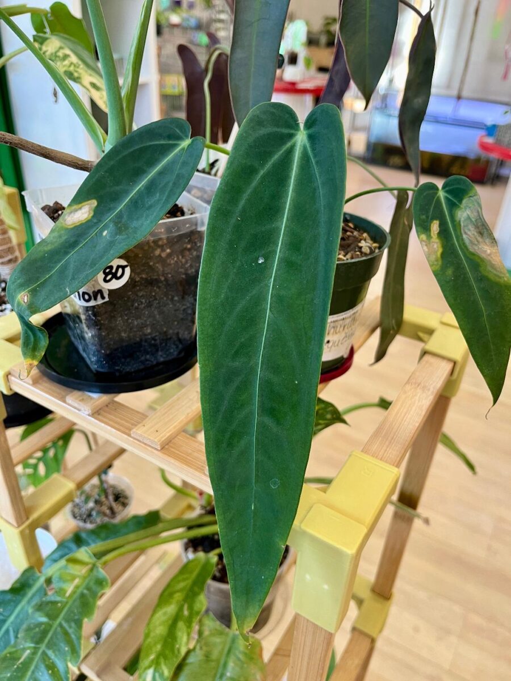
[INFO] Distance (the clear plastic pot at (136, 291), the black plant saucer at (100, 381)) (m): 0.078
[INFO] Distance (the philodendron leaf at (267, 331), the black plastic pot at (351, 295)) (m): 0.193
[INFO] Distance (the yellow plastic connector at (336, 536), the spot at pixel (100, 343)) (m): 0.238
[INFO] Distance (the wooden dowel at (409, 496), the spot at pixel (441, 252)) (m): 0.375
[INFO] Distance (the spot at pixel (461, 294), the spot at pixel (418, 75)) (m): 0.205
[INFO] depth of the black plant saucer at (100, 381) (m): 0.561
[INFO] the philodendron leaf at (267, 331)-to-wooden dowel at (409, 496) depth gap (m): 0.381
